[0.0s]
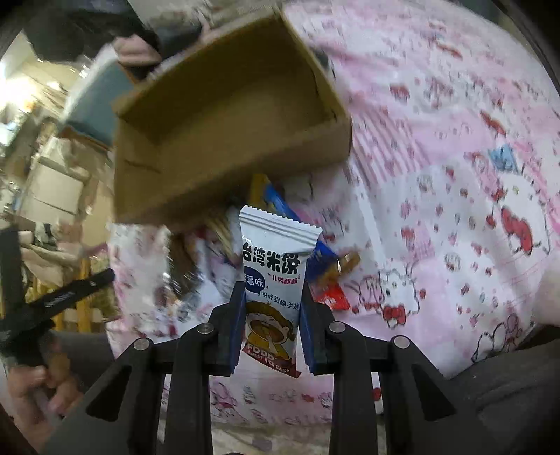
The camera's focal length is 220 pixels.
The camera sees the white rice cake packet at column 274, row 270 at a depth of 9.4 cm.
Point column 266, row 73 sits 25.6 cm from the camera.
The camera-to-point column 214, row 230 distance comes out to 25.3 cm.
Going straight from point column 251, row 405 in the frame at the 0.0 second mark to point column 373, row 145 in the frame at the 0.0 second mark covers 32.0 cm.
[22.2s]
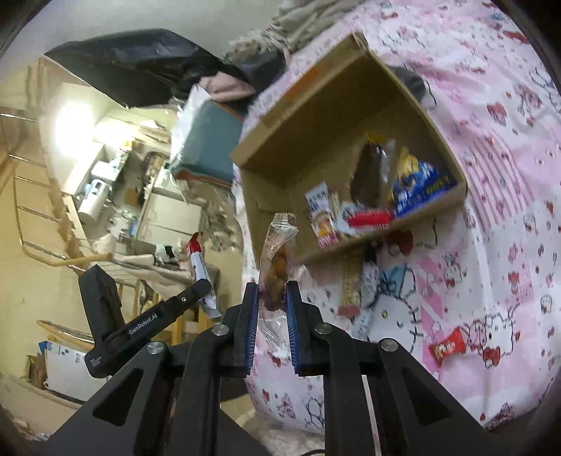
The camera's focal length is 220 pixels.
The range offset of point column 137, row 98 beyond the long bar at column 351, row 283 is 76.3 cm.
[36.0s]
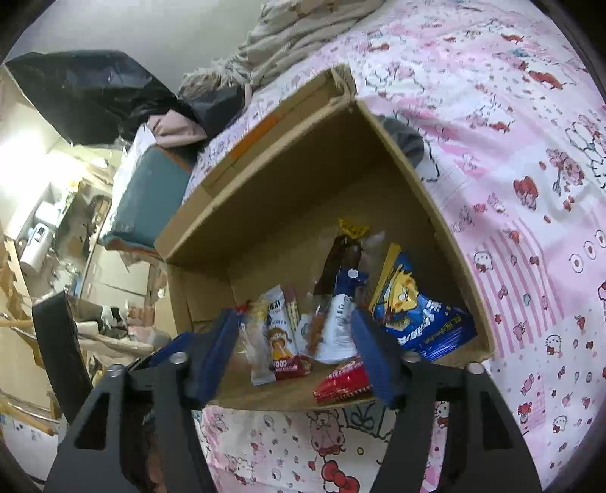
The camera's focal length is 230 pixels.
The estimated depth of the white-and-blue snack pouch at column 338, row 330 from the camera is 19.5 cm.
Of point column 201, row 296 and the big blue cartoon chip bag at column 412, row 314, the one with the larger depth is point column 201, row 296.
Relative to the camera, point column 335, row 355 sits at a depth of 19.5 cm.
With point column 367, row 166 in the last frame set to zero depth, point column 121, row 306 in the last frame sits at 172.3 cm.
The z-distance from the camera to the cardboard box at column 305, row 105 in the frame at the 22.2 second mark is 24.5 cm.
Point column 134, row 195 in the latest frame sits 55.3 cm from the camera.
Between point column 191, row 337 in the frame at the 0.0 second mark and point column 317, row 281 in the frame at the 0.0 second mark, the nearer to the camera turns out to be point column 191, row 337 in the frame at the 0.0 second mark.
